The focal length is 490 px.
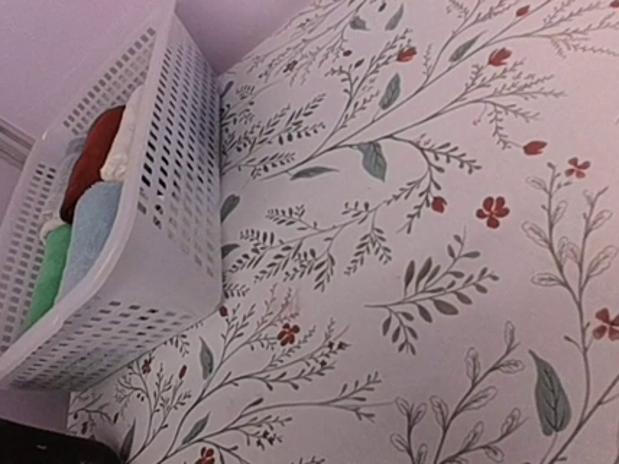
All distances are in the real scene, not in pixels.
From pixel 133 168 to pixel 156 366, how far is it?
15.9 cm

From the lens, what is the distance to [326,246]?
283 millimetres

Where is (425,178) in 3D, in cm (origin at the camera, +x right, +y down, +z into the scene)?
(6.2, -2.9, 25.8)

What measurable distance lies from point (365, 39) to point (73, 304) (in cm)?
27.9

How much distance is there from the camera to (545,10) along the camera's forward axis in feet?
0.841

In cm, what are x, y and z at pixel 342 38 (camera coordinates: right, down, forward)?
(2.7, -15.9, 38.2)

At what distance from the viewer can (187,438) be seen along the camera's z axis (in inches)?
11.03

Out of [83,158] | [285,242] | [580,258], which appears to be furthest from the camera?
[83,158]

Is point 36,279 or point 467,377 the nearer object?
point 467,377

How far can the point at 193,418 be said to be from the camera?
0.285 metres

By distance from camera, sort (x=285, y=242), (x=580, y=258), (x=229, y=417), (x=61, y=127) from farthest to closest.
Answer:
(x=61, y=127) > (x=285, y=242) > (x=229, y=417) > (x=580, y=258)

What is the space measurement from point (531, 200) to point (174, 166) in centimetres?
21.3

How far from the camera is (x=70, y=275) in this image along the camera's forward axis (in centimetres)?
33.9

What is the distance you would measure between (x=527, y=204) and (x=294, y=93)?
0.755 feet

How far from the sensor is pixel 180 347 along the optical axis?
12.84 inches

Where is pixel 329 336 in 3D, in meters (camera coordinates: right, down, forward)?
(0.010, 0.054, 0.250)

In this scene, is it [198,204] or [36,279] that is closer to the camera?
[198,204]

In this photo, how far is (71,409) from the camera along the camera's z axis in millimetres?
392

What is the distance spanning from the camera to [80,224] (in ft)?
1.216

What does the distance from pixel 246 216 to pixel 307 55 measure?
0.514ft

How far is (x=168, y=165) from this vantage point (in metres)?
0.300

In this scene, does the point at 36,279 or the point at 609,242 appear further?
the point at 36,279

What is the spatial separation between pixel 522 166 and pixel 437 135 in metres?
0.060
